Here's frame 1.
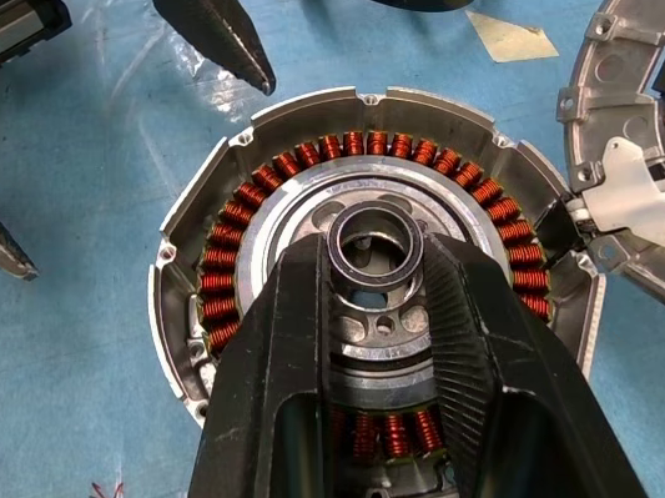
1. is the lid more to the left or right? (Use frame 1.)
right
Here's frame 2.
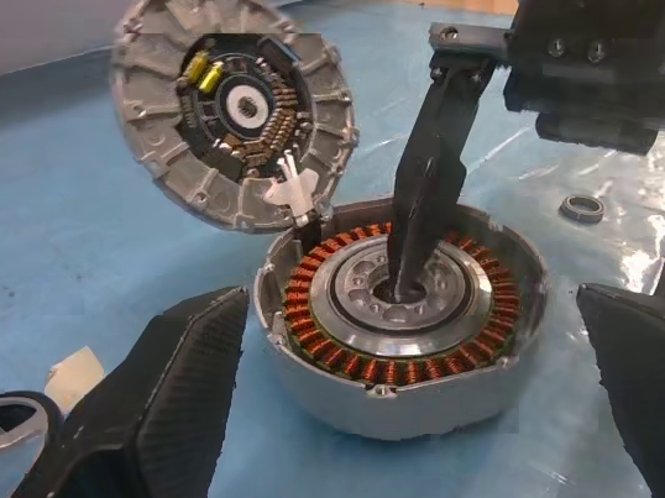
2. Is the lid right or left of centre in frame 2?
left
